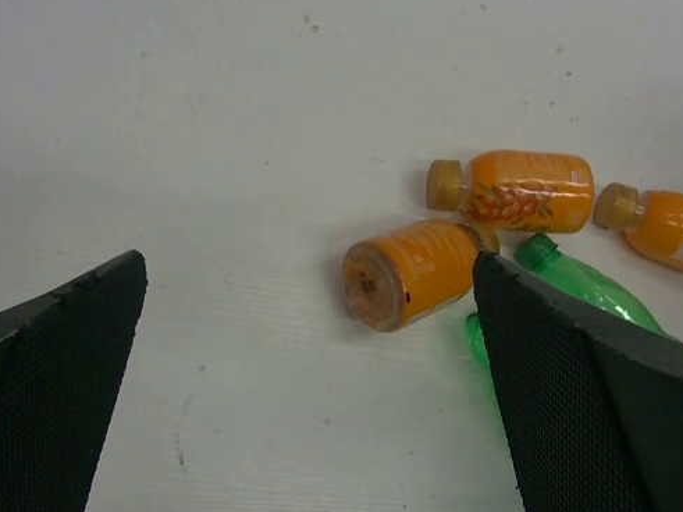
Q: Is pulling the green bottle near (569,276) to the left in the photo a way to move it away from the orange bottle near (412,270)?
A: no
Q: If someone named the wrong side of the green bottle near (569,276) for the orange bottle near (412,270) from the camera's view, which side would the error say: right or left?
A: right
